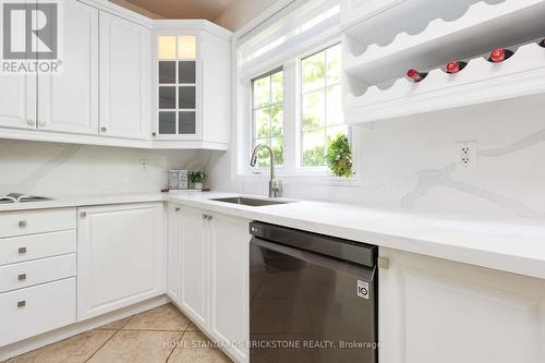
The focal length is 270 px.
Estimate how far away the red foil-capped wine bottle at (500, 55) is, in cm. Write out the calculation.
Endpoints: (487, 58), (513, 51)
Real span ~ 8.5 cm
Span in pixels = sqrt((513 - 487)**2 + (58 - 51)**2) = 27 px
Depth = focal length * real span / span in pixels = 270 * 8.5 / 27 = 85.0 cm
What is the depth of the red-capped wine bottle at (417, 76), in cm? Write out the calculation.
Endpoints: (406, 71), (426, 76)
Real span ~ 7.7 cm
Span in pixels = sqrt((426 - 406)**2 + (76 - 71)**2) = 21 px
Depth = focal length * real span / span in pixels = 270 * 7.7 / 21 = 99.0 cm
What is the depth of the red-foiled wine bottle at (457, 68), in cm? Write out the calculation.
Endpoints: (444, 68), (467, 64)
Real span ~ 7.9 cm
Span in pixels = sqrt((467 - 444)**2 + (68 - 64)**2) = 23 px
Depth = focal length * real span / span in pixels = 270 * 7.9 / 23 = 92.7 cm
